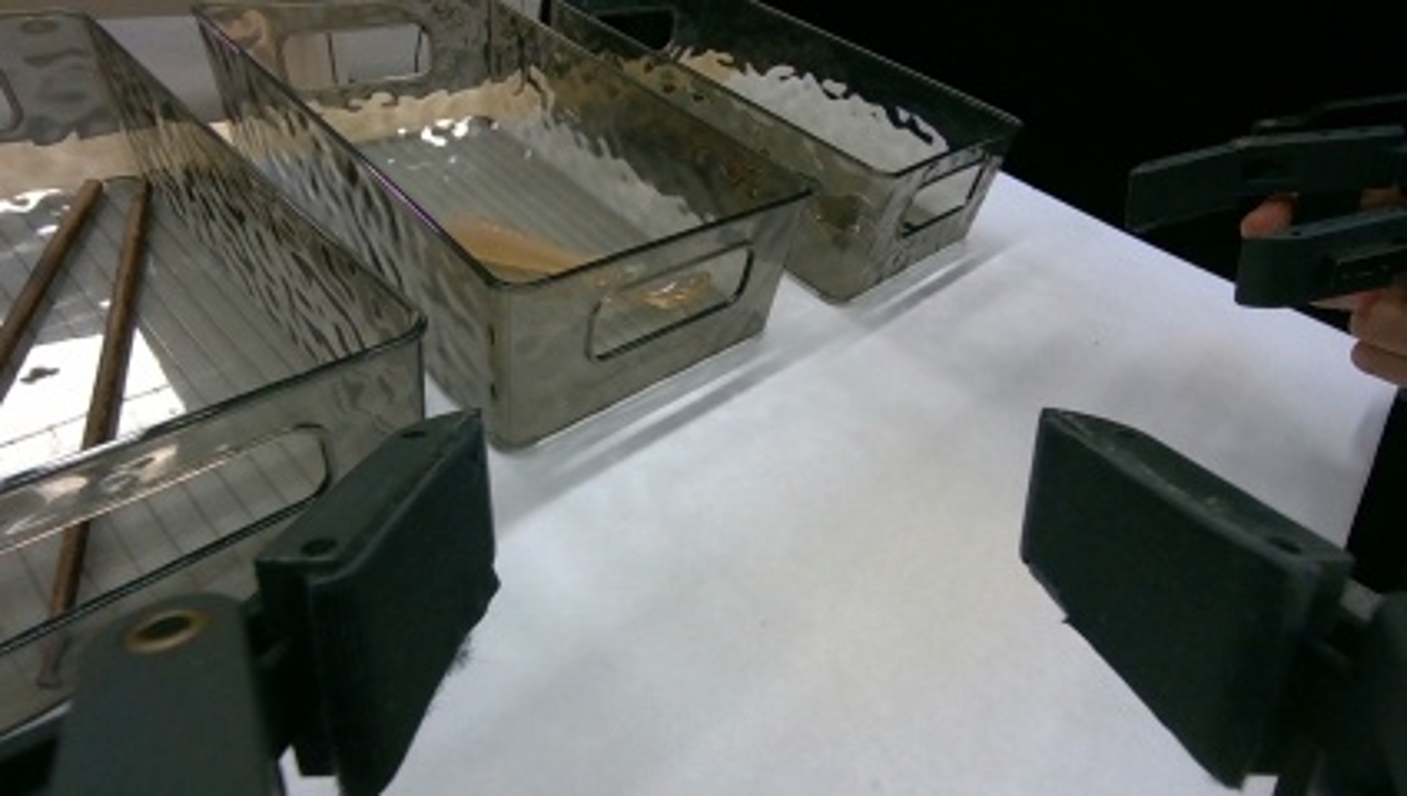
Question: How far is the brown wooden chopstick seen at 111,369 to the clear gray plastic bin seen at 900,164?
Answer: 17.0 inches

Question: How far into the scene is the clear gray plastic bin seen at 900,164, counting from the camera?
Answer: 18.8 inches

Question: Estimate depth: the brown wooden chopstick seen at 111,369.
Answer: 9.9 inches

